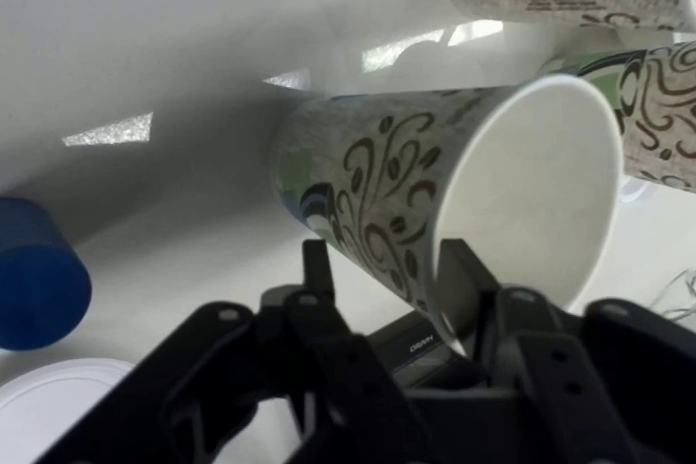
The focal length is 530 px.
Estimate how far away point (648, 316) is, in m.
0.117
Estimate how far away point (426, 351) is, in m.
0.303
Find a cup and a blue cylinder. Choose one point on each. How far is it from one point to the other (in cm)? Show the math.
Cup: pixel (484, 165), depth ≈ 19.9 cm
Blue cylinder: pixel (27, 279), depth ≈ 13.6 cm
Offset in the image plane ≈ 14.2 cm
Depth offset = 19.9 − 13.6 = 6.3 cm
Straight-line distance = √(offset in the image plane² + depth offset²) = √(14.2² + 6.3²) = 15.5 cm
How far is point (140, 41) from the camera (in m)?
0.197
